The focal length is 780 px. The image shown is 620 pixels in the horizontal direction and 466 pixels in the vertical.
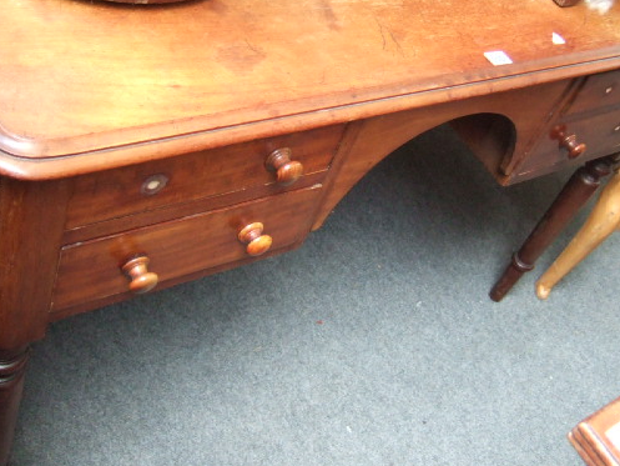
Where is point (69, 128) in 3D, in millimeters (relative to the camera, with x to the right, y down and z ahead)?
(-218, -95, 708)

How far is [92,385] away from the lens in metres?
1.39

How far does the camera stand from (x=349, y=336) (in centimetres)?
161

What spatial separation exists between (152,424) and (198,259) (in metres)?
0.50

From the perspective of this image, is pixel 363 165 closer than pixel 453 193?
Yes

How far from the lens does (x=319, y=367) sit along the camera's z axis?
5.05 feet

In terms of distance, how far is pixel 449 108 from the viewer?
1037 mm

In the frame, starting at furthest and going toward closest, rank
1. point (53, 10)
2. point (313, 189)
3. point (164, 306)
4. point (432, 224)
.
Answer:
point (432, 224) > point (164, 306) > point (313, 189) > point (53, 10)

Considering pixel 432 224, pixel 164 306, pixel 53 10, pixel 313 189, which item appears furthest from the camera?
pixel 432 224

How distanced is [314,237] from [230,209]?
838mm

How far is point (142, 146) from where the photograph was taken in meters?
0.73

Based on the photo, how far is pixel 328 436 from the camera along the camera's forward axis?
4.75 ft

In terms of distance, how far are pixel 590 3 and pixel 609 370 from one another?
89 centimetres

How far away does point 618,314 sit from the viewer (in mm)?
1878

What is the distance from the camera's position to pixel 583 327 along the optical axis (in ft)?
5.97

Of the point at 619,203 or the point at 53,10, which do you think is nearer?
the point at 53,10

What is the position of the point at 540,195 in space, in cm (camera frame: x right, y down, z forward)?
(63, -10, 212)

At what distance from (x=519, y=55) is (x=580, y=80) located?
19 cm

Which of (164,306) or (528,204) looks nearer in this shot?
(164,306)

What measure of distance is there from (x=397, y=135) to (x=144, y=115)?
387 millimetres

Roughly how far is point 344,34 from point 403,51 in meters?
0.08

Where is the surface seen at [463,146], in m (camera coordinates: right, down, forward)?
(0.43, -0.24, 2.18)

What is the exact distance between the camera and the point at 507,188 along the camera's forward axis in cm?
210
